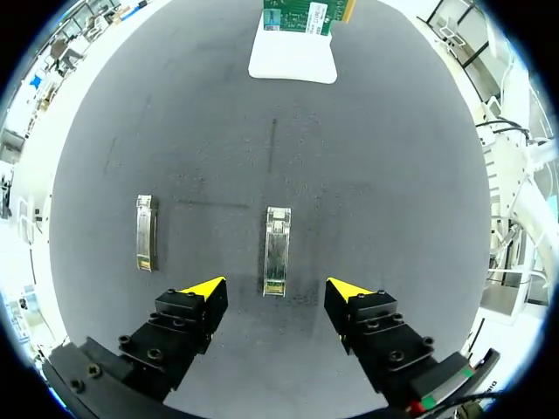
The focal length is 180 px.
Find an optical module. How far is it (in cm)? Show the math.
Position in the image: (277, 249)
Opposite edges: (264, 250), (288, 252)
Apparent size = sqrt((288 - 264)**2 + (252 - 250)**2) = 24 px
Actual size ~ 1.5 cm
Distance = focal length * actual size / apparent size = 180 * 1.5 / 24 = 11.2 cm
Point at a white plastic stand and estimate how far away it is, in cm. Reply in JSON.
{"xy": [293, 64], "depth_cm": 12.9}
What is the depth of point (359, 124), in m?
0.132
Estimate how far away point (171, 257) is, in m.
0.115
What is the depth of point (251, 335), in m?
0.113
